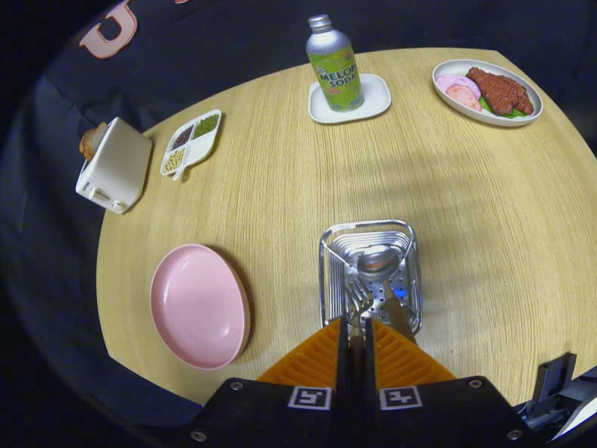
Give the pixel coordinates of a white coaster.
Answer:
(373, 103)

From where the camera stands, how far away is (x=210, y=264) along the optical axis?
0.34m

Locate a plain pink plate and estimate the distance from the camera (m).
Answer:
[199,305], 0.337 m

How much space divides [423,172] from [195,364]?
44.4 centimetres

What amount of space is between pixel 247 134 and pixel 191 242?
9.62 inches

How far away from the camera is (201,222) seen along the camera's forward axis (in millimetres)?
401

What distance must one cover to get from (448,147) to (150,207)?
58.2cm

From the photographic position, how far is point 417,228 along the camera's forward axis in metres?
0.26

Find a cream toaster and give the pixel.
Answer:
(117,164)

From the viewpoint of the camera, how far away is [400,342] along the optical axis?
0.10 meters

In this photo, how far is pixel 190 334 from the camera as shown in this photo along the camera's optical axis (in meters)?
0.33

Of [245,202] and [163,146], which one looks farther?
[163,146]

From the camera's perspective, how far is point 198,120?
1.704ft

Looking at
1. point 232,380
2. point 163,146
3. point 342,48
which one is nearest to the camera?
point 232,380

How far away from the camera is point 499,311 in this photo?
18.8 centimetres

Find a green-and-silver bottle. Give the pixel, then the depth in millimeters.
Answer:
(335, 65), 269 millimeters

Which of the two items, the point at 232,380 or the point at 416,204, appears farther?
the point at 416,204

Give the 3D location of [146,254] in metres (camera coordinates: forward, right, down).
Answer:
(0.438, -0.319, 0.068)

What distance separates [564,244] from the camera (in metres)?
0.17

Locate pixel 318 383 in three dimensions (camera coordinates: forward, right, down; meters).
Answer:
(0.077, 0.003, 0.070)

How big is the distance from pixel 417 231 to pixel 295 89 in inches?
16.16

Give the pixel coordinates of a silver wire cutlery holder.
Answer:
[329,274]
